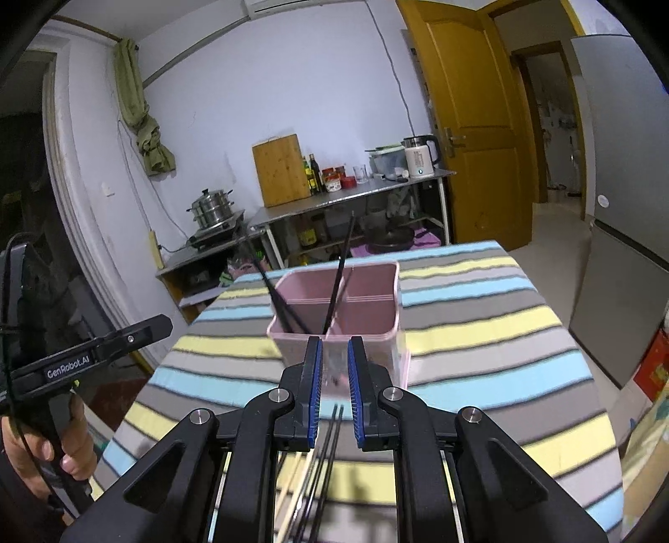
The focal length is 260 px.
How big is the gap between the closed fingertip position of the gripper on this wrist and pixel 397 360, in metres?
0.148

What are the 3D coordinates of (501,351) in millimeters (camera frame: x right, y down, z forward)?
(220, 93, 276)

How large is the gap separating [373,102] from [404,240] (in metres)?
0.987

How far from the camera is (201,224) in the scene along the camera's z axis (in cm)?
136.0

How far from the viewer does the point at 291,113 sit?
4.654 feet

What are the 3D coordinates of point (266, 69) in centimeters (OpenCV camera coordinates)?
(-44.4, -140.1, 124.6)

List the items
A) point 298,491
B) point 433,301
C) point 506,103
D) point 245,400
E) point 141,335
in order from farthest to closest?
1. point 506,103
2. point 433,301
3. point 245,400
4. point 298,491
5. point 141,335

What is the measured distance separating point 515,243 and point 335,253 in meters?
1.454

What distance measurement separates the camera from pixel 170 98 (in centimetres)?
119.9

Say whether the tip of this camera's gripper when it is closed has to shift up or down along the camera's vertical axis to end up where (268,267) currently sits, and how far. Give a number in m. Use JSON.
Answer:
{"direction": "up", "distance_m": 0.105}

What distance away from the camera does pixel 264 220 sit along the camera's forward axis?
130.4 cm

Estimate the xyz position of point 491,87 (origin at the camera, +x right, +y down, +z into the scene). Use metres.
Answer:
(1.056, -1.290, 1.100)

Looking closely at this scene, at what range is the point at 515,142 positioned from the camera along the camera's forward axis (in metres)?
1.294

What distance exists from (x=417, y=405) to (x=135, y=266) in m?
1.514

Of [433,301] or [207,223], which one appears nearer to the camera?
[433,301]

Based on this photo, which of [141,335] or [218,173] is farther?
[218,173]

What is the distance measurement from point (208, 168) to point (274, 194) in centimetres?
51.5

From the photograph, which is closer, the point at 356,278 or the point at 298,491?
the point at 298,491

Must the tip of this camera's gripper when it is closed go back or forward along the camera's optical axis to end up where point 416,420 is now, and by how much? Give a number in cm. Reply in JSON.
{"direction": "back", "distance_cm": 6.5}

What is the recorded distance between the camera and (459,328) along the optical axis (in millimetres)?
340

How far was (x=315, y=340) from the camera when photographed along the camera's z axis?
0.114m

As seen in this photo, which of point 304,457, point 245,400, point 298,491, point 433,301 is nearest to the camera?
point 298,491

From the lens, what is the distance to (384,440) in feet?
0.210

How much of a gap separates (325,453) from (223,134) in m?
1.813

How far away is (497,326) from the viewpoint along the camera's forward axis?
0.314 m

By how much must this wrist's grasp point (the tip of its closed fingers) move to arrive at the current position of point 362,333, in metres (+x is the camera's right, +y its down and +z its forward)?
(0.032, 0.024, 0.159)

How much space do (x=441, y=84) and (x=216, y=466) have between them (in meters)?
1.752
